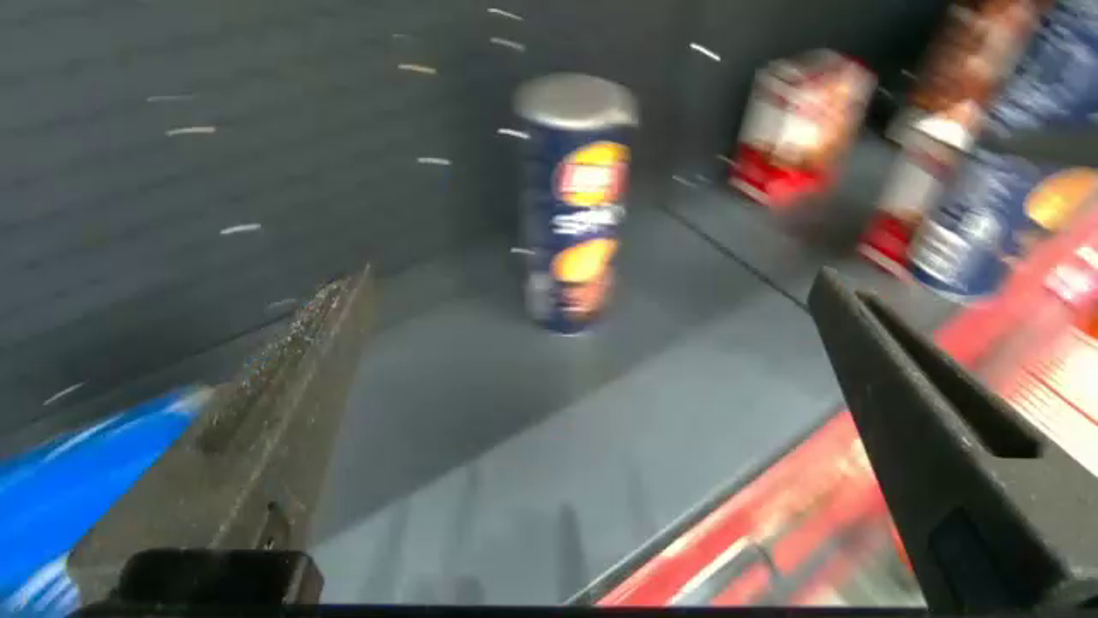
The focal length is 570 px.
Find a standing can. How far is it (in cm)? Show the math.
Location: (577, 206)
Opposite edges: (576, 74), (576, 332)
Span in pixels = 332 − 74 = 258 px
Physical span ≈ 20.4 cm
Depth = focal length × physical span ÷ span in pixels = 570 × 20.4 ÷ 258 = 45.1 cm
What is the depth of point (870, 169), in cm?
67.5
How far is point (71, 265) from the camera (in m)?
0.346
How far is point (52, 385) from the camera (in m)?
0.383
